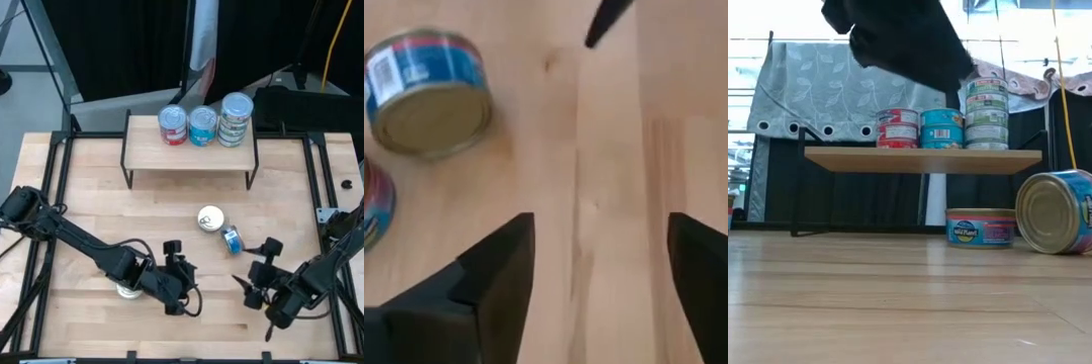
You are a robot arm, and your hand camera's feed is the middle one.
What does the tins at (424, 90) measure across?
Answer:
74 mm
